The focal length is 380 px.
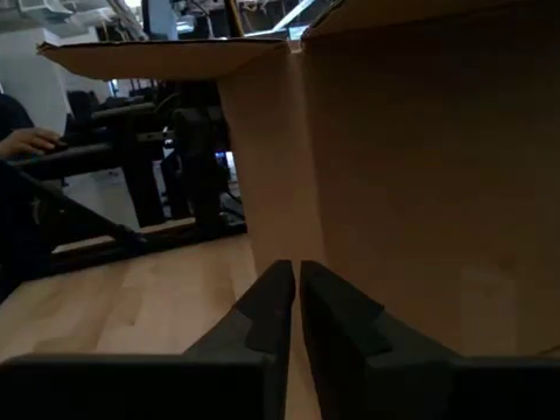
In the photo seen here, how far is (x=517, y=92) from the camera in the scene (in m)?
0.225

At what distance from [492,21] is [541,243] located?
15.1cm

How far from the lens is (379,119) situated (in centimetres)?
19.9

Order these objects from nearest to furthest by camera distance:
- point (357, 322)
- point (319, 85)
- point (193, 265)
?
point (357, 322)
point (319, 85)
point (193, 265)

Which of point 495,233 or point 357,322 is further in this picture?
point 495,233

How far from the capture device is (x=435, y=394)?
4.0cm

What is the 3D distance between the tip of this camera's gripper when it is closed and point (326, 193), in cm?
9.6

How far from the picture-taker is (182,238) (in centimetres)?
75.2

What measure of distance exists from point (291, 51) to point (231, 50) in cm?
3.4

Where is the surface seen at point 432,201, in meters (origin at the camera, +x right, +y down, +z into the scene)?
(0.087, -0.005, 0.223)

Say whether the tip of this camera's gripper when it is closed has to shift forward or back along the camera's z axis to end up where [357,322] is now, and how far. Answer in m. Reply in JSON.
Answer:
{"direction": "back", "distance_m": 0.041}

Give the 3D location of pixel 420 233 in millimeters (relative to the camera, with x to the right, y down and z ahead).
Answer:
(82, 14, 226)

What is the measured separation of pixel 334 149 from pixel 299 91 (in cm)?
3.4

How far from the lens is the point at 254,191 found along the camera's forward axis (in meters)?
0.281

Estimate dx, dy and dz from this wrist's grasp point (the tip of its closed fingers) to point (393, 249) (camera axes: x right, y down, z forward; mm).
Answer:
(61, 4, 112)

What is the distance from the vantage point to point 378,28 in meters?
0.186

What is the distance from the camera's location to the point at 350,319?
7.0 cm

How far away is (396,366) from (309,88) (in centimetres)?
15.4

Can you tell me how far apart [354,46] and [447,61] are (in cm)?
5.6

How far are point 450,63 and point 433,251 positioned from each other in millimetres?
106

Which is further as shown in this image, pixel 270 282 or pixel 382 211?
pixel 382 211

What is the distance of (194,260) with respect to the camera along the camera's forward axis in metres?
0.692

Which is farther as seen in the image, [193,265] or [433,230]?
[193,265]

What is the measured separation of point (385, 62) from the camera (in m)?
0.191

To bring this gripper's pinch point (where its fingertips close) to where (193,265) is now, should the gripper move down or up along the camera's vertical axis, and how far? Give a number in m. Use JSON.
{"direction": "down", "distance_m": 0.081}

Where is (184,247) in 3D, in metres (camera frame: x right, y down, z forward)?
(-0.196, 0.078, 0.765)

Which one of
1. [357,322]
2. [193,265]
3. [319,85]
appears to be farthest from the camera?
[193,265]
